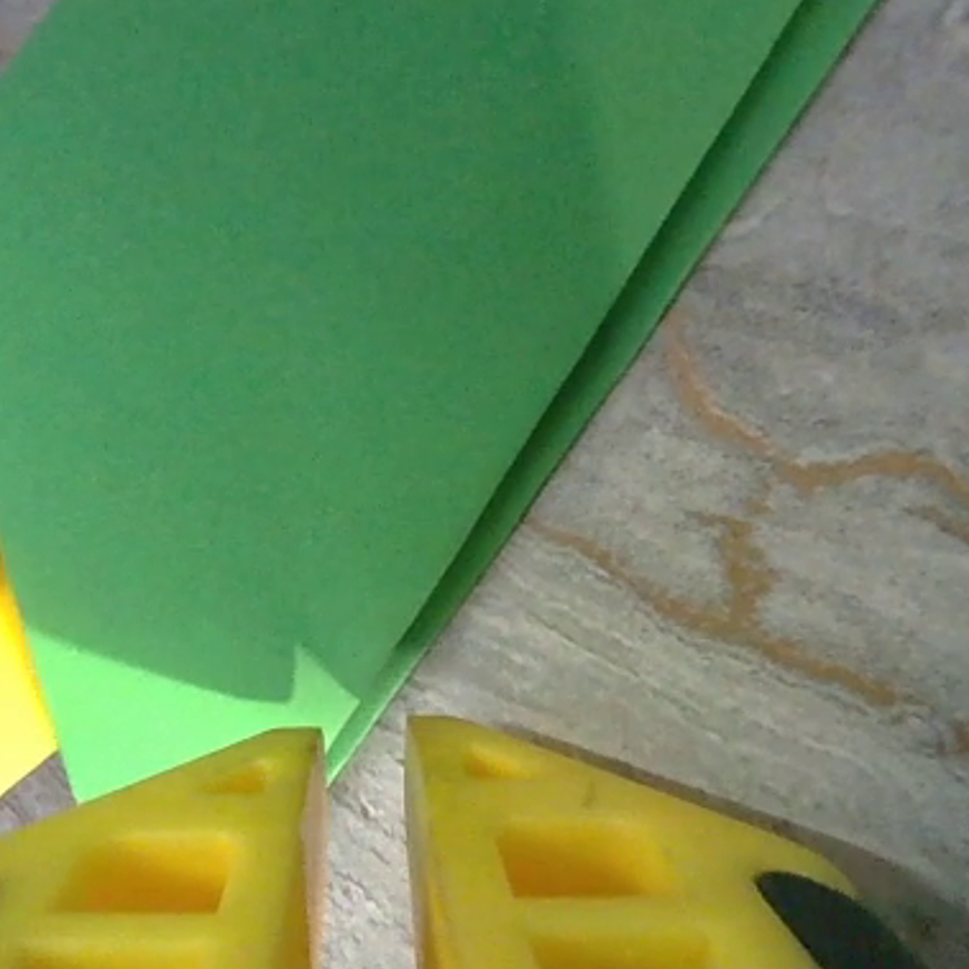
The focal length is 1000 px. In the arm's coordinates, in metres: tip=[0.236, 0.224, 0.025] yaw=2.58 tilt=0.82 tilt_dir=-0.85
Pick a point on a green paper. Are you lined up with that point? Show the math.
Green paper: at (282, 239)
Spot straight below the gripper: (449, 721)
Gap right in the image ≈ -0.011 m
Gap up in the image ≈ 0.049 m
Image right, in the arm's axes = (cos(yaw), sin(yaw)) = (cos(2.58), sin(2.58)) = (-0.846, 0.533)
Image up, in the arm's axes = (-sin(yaw), cos(yaw)) = (-0.533, -0.846)
Move = gap right × image right + gap up × image up = -0.011 × (-0.846, 0.533) + 0.049 × (-0.533, -0.846) = (-0.017, -0.047) m
Goal = tip + move = (0.236, 0.224) + (-0.017, -0.047) = (0.219, 0.177) m
Length of the move = √((-0.017)² + (-0.047)²) = 0.050 m
Lined up (within 0.02 m)? 0.050 ≥ 0.02, so no
